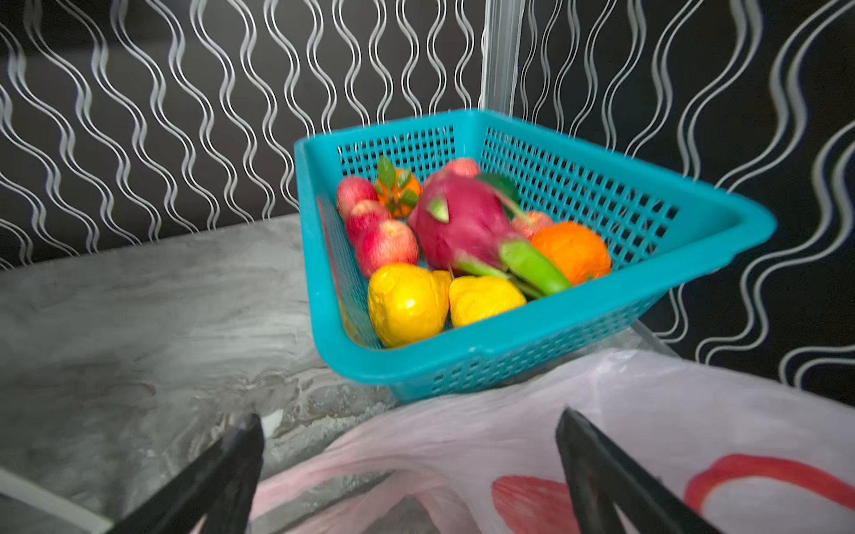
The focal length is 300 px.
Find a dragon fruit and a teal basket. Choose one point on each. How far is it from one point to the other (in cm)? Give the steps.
Dragon fruit: at (458, 221), depth ≈ 25.4 cm
Teal basket: at (555, 332), depth ≈ 12.9 cm
Offset across the image ≈ 6.4 cm
Depth offset = 25.4 - 12.9 = 12.5 cm
Straight-line distance = √(offset across the image² + depth offset²) = √(6.4² + 12.5²) = 14.0 cm
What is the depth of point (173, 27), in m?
0.35
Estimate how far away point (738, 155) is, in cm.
20.2
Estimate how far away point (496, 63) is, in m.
0.44
